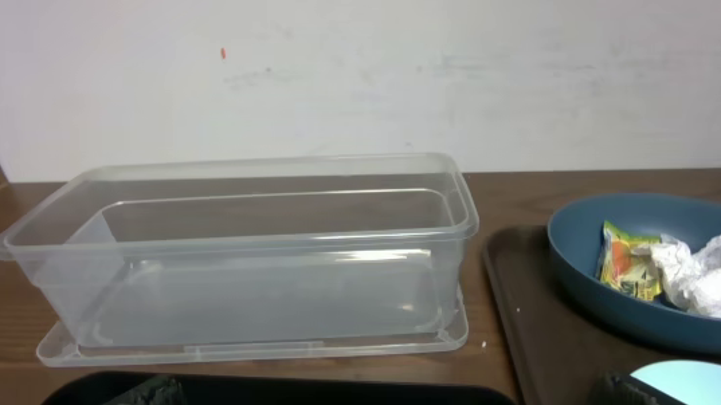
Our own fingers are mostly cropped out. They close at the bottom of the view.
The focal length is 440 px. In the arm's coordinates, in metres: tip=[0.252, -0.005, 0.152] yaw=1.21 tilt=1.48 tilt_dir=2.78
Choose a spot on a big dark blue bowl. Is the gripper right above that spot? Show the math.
Big dark blue bowl: pixel (693, 220)
Where the gripper would land: below the image
Gap right in the image ≈ 0.290 m
Gap up in the image ≈ 0.292 m
Image right, in the arm's axes = (cos(yaw), sin(yaw)) = (cos(1.21), sin(1.21)) = (0.353, 0.936)
Image up, in the arm's axes = (-sin(yaw), cos(yaw)) = (-0.936, 0.353)
Move = gap right × image right + gap up × image up = 0.290 × (0.353, 0.936) + 0.292 × (-0.936, 0.353) = (-0.171, 0.375) m
New position = tip + move = (0.252, -0.005) + (-0.171, 0.375) = (0.081, 0.370) m
Distance to move = √((-0.171)² + 0.375²) = 0.412 m
Lined up (within 0.02 m)? 0.412 ≥ 0.02, so no
